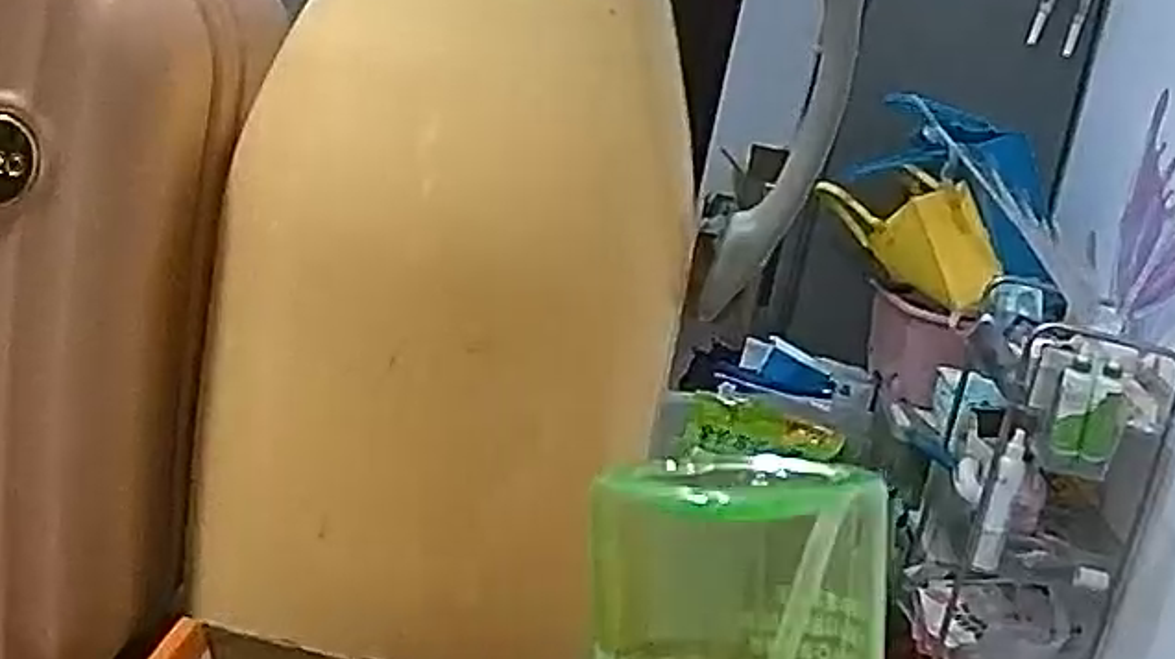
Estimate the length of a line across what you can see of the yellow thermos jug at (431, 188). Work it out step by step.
Actual span: about 14.8 cm
Edges: (242, 133), (746, 281)
Span in the image = sqrt((746 - 242)^2 + (281 - 133)^2) = 525 px
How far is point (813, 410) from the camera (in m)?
2.747
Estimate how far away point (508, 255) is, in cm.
35.0
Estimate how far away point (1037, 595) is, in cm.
208.7
